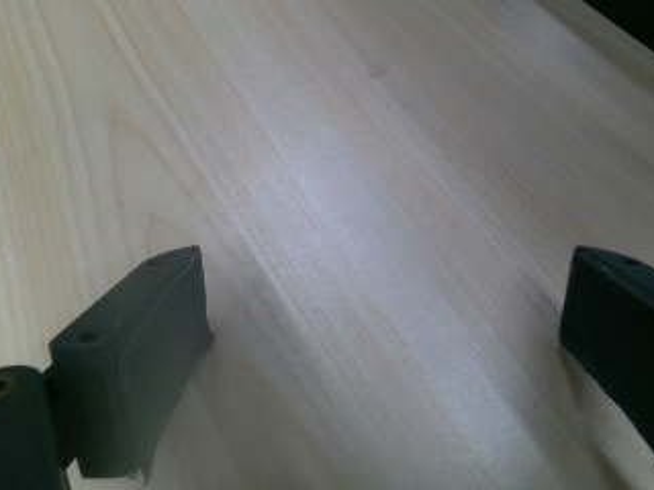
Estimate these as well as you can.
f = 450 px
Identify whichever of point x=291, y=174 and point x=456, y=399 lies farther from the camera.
Point x=291, y=174

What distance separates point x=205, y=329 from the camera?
About 3.9 in

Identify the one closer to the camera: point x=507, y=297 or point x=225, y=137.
Point x=507, y=297

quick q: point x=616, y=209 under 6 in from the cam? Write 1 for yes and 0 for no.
1

